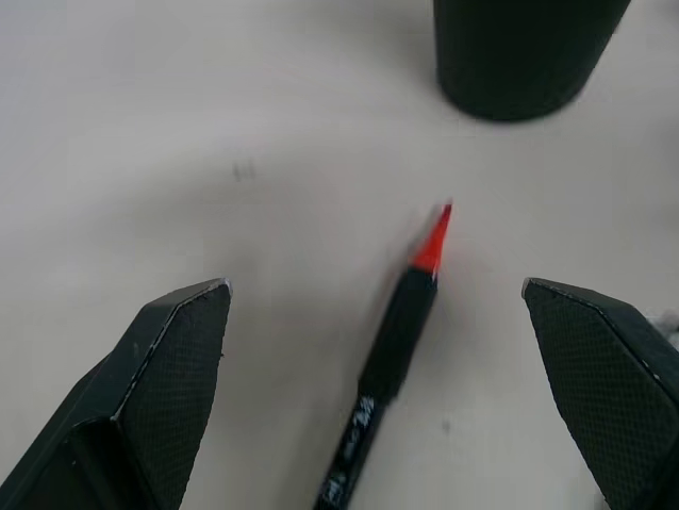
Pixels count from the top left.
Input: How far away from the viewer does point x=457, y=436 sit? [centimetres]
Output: Somewhere near 12.5cm.
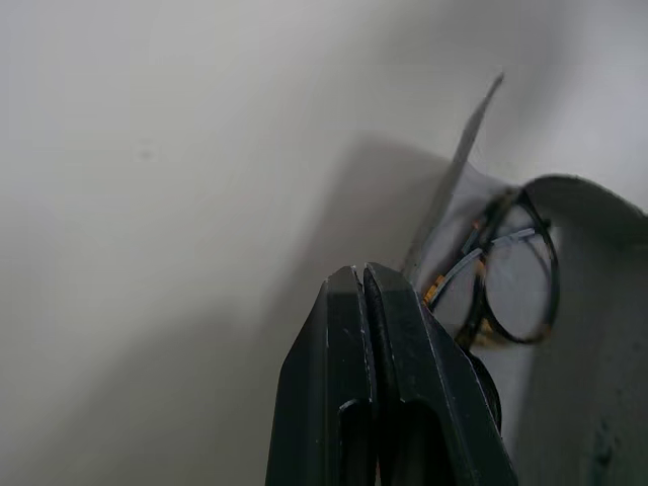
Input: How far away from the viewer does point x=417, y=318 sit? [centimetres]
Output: Somewhere near 6.9cm.
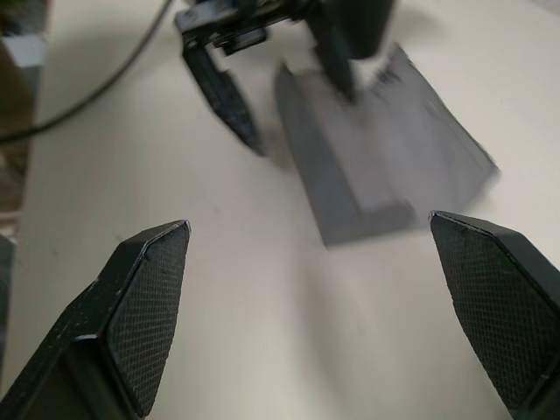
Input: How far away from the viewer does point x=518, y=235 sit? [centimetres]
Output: Somewhere near 7.4cm.
